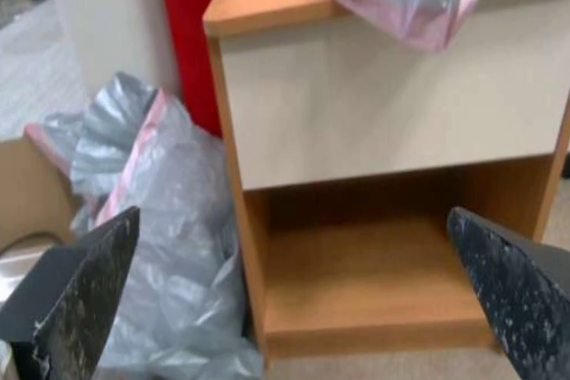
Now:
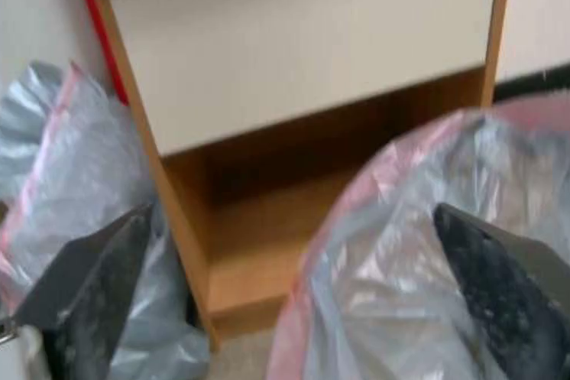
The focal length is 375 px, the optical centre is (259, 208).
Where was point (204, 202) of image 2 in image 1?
[265, 228]
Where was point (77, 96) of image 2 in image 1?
[165, 117]
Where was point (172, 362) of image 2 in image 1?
[228, 371]
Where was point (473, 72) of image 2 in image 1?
[542, 158]
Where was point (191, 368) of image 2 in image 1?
out of view
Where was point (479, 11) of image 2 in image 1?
[554, 107]
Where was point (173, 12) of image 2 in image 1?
[275, 73]
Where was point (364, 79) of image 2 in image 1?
[437, 152]
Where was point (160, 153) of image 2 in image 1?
[244, 187]
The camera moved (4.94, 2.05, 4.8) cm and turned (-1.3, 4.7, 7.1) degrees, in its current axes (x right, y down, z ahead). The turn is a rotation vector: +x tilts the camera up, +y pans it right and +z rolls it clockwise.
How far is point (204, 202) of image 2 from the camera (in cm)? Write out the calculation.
Same point in image 1: (265, 228)
Lens distortion: small
With the camera's turn undone = (265, 228) rotated by (1.3, -4.7, -7.1) degrees = (236, 221)
Shift in x = 236 - 204 = 32 px
Pixels from centre = 236 - 259 = -23 px
Depth = (focal length · move right - pixels from centre · move ahead) / shift = (375 · 4.94 - (-23) · 4.8) / 32 = (1852.5 - (-110.4)) / 32 = 1962.9 / 32 = 61.3 cm
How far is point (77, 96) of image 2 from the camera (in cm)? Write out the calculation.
Same point in image 1: (165, 117)
Lens distortion: small, but non-square pixels can throw off triangulation
Estimated depth ≈ 54.3 cm
